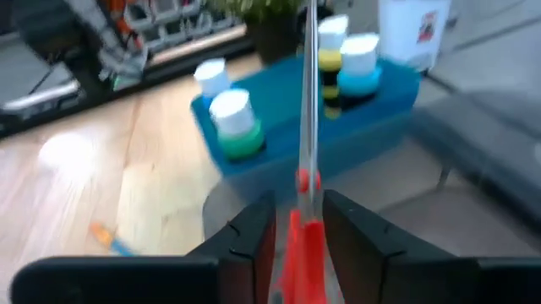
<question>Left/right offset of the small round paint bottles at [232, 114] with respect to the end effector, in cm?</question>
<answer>3.6 cm to the left</answer>
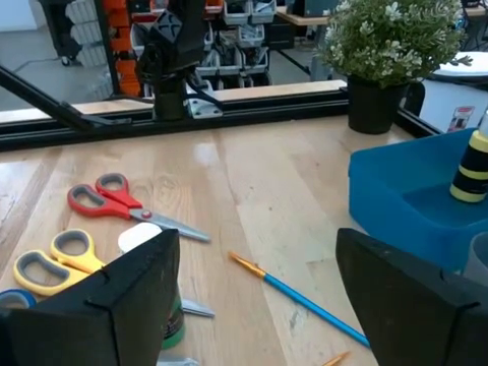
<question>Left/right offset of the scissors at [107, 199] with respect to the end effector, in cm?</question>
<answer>14.9 cm to the left</answer>
